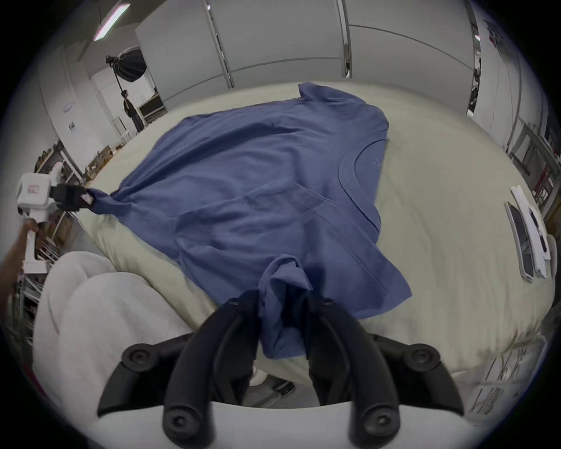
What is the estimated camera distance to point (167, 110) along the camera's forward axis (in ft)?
4.550
